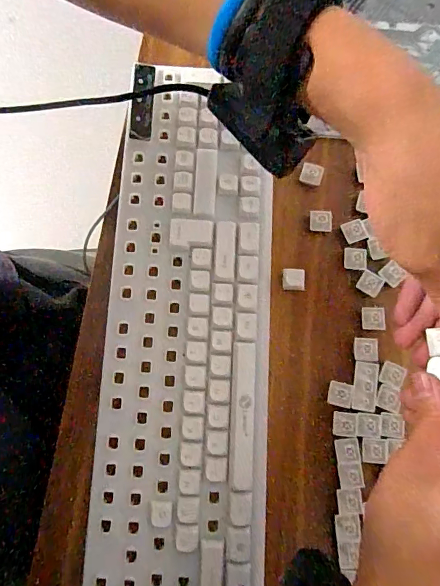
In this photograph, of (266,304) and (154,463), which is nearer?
(154,463)

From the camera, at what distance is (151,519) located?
28.3 centimetres

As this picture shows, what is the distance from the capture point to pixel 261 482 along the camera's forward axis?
29.3 centimetres

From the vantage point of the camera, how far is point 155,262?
0.321 meters

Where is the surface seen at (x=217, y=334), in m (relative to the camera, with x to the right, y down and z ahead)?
(-0.004, 0.033, 0.312)

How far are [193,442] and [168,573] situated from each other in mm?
90

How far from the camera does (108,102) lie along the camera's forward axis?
302mm

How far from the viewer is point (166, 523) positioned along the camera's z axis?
0.927ft

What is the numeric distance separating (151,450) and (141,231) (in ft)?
0.563

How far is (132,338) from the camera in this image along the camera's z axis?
1.006 ft

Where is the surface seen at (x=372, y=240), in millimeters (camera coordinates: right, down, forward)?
(123, -43, 342)

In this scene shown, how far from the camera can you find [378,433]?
30.9 centimetres

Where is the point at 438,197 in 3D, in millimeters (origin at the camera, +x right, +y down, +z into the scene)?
(99, -44, 194)

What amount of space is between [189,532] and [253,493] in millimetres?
53

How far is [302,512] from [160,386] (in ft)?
0.464

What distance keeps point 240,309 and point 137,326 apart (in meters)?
0.082

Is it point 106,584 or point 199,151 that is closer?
point 106,584

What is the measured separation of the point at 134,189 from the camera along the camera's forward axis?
1.090ft

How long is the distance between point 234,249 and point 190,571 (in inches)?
9.37

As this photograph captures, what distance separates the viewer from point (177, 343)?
0.310m

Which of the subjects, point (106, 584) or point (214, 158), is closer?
point (106, 584)
